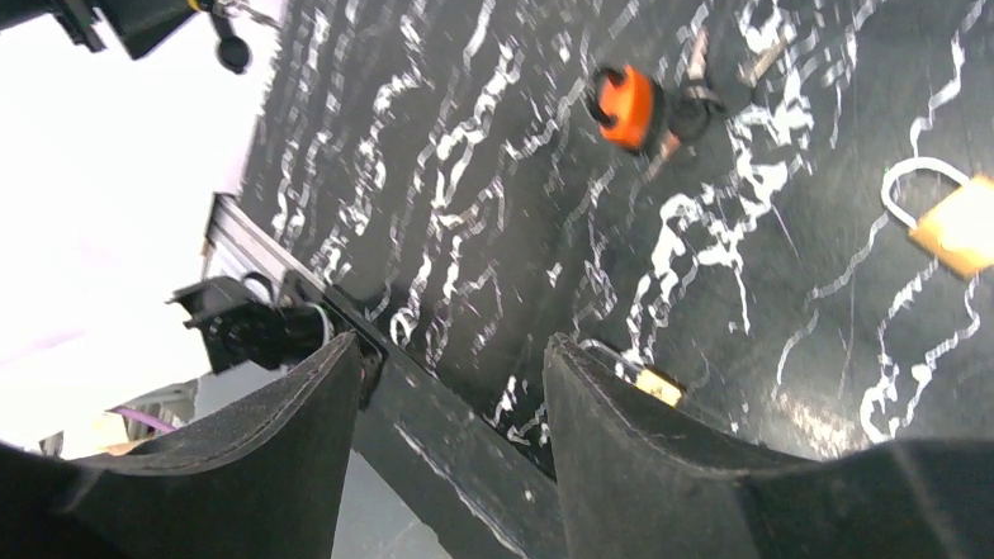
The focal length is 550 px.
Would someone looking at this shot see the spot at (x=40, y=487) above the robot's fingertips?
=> no
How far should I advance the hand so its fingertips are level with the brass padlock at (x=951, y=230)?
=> approximately 9.0 centimetres
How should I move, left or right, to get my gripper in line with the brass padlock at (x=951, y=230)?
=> right
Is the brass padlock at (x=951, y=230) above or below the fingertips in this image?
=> above
